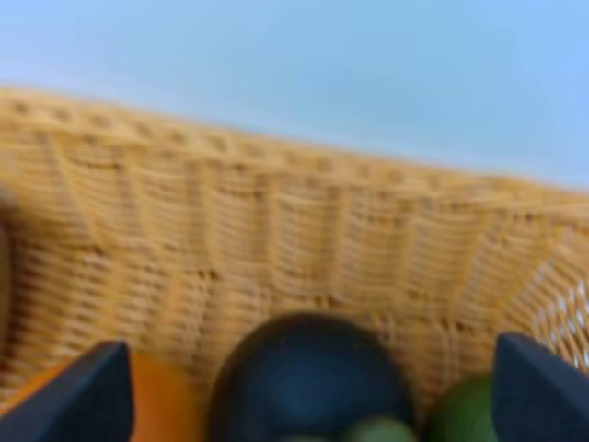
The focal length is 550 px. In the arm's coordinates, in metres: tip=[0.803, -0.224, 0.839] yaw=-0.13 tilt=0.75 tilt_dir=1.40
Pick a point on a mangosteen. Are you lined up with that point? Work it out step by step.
Mangosteen: pixel (307, 368)
Going straight down, the gripper lands at: (302, 386)
Gap right in the image ≈ 0.002 m
Gap up in the image ≈ 0.005 m
Image right, in the arm's axes = (cos(yaw), sin(yaw)) = (cos(-0.13), sin(-0.13)) = (0.992, -0.130)
Image up, in the arm's axes = (-sin(yaw), cos(yaw)) = (0.130, 0.992)
Move = gap right × image right + gap up × image up = 0.002 × (0.992, -0.130) + 0.005 × (0.130, 0.992) = (0.003, 0.005) m
Target = tip + move = (0.803, -0.224) + (0.003, 0.005) = (0.806, -0.219) m
Length of the move = √(0.003² + 0.005²) = 0.006 m
Lined up (within 0.02 m)? 0.006 < 0.02, so yes
